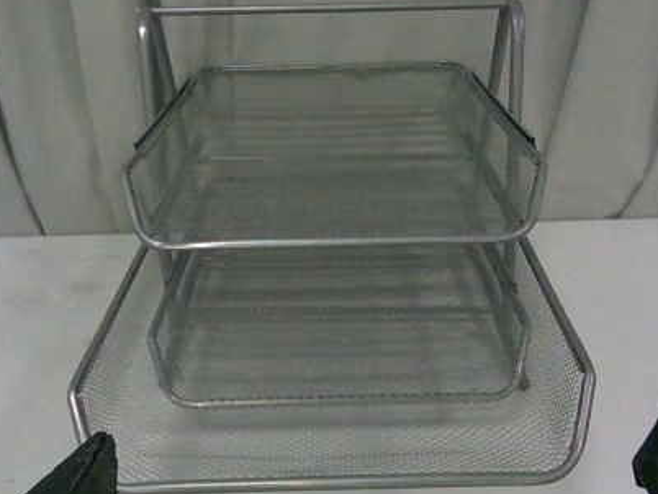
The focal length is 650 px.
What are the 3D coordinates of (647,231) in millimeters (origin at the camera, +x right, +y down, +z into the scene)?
(367, -17, 766)

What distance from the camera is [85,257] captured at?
71.7 centimetres

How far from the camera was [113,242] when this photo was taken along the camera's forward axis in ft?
2.46

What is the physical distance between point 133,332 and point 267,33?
400 millimetres

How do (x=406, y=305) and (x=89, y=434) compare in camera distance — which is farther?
(x=406, y=305)

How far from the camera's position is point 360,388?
516mm

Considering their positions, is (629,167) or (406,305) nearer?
(406,305)

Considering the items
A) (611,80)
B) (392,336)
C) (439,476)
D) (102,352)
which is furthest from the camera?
(611,80)

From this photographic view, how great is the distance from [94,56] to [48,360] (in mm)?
294

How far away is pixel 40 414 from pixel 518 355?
0.36 metres

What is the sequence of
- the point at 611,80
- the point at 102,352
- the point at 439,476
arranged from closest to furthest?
the point at 439,476 < the point at 102,352 < the point at 611,80

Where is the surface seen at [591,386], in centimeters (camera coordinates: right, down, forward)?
(12.5, 6.7, 31.1)

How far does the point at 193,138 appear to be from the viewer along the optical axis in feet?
2.02

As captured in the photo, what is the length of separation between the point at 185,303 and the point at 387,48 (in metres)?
0.34

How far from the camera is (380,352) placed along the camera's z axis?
559mm

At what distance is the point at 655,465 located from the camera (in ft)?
0.32

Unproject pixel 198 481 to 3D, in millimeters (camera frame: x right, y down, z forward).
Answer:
(-61, 110, 296)

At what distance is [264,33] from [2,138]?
0.990 feet

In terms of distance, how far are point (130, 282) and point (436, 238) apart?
19.0 centimetres

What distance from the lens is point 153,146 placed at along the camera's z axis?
1.534 ft

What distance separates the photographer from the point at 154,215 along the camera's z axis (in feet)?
1.45

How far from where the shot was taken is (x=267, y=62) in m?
0.70
